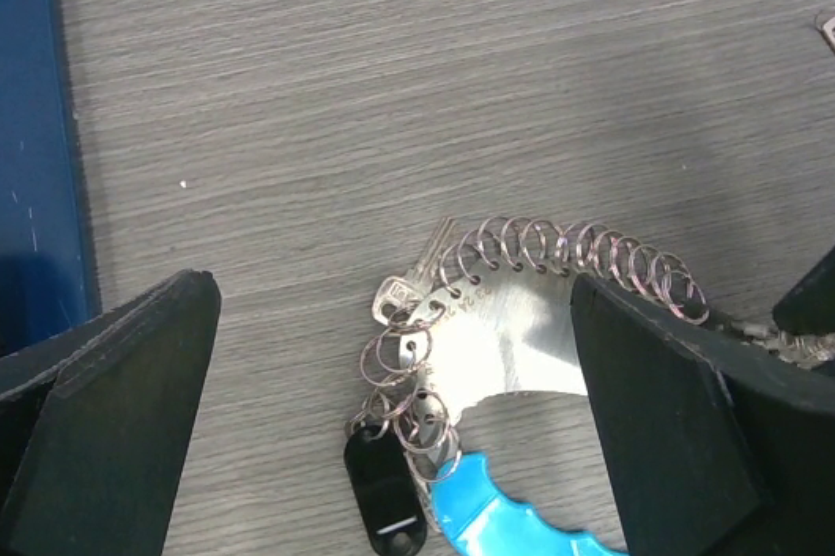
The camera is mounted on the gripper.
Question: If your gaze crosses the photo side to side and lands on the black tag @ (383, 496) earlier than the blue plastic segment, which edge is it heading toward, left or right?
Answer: right

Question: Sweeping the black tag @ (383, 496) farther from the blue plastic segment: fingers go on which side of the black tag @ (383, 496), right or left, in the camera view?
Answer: right

